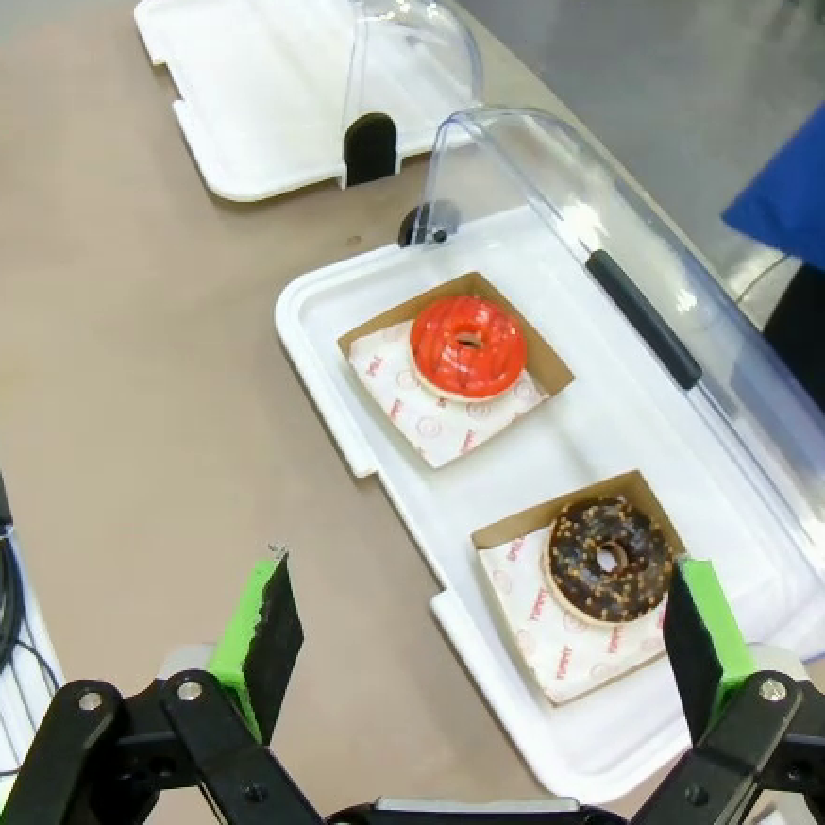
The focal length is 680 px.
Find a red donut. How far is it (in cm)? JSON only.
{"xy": [469, 344], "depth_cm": 52.5}
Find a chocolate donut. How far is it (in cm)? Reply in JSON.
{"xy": [606, 559], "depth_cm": 46.0}
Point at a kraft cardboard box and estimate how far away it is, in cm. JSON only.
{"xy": [572, 656], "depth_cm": 43.6}
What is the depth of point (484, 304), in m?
0.54
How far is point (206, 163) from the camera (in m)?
0.60
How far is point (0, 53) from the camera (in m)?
0.70
